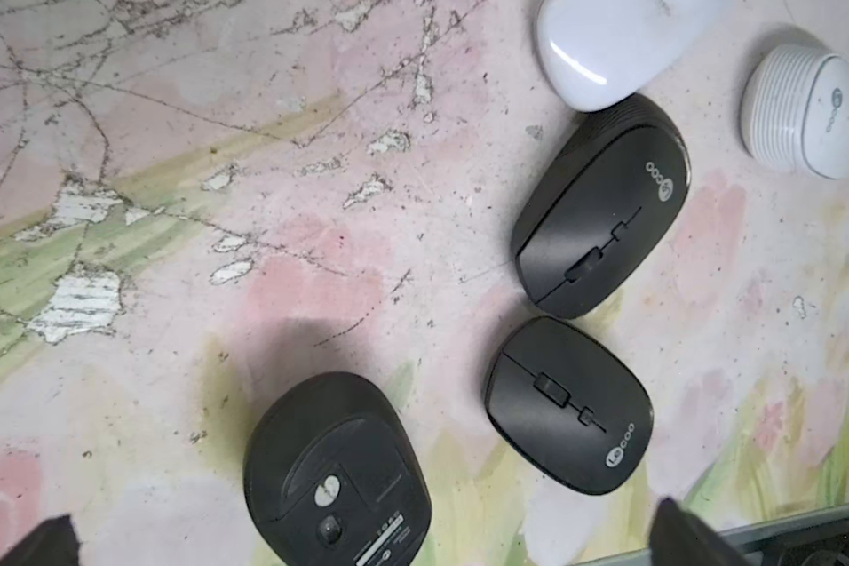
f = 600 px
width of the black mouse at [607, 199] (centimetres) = 5.7
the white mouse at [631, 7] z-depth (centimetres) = 23.7
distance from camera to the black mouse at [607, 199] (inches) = 9.6
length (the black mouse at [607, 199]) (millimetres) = 91
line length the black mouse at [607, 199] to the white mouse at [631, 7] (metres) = 0.072
